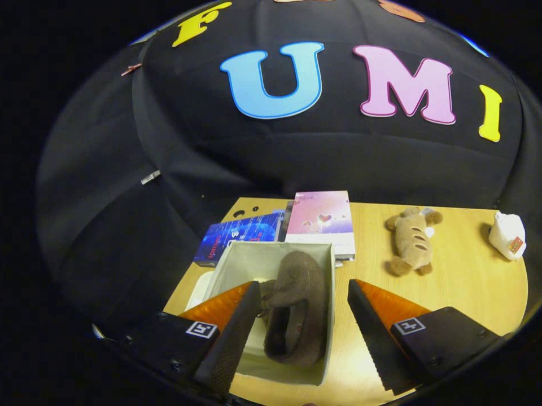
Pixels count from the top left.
pixel of the blue book: (236, 236)
line length the surface at (275, 254) to the plush toy seen at (411, 239): 32.9 cm
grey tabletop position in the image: not in this picture
the surface at (397, 279) camera range: 33.0 cm
pink book (x, y): (320, 221)
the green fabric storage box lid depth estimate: no green fabric storage box lid in view
